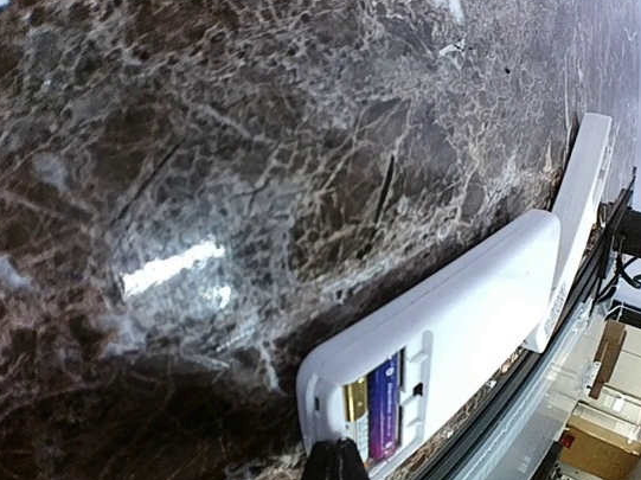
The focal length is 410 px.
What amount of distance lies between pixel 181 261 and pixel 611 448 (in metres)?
6.592

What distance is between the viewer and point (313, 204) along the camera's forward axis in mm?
84

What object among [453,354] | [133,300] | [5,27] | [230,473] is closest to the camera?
[5,27]

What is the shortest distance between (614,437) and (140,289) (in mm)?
6318

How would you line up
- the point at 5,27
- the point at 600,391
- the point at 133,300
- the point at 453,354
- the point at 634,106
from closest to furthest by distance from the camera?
the point at 5,27 → the point at 133,300 → the point at 453,354 → the point at 634,106 → the point at 600,391

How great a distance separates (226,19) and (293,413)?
0.292 ft

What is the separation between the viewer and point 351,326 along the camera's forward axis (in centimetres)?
9.7

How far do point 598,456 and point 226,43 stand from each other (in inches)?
263.66

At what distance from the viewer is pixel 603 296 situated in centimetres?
45.3

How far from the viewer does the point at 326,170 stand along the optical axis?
8.4cm

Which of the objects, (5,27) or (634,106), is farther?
(634,106)

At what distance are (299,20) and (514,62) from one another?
10.5 cm

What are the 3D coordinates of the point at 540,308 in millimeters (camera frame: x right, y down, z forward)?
(95, 30, 156)

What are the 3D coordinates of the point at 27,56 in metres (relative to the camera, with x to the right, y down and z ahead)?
(-0.040, -0.025, 0.042)

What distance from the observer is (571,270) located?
191mm

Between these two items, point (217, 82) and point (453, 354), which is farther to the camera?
point (453, 354)

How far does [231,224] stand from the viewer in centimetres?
7.2

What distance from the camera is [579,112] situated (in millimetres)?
213

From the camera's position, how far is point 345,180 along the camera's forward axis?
89 mm

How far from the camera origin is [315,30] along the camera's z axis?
7.3 centimetres

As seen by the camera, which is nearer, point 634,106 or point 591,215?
point 591,215

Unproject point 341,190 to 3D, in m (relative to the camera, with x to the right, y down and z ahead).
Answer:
(0.005, -0.011, 0.088)
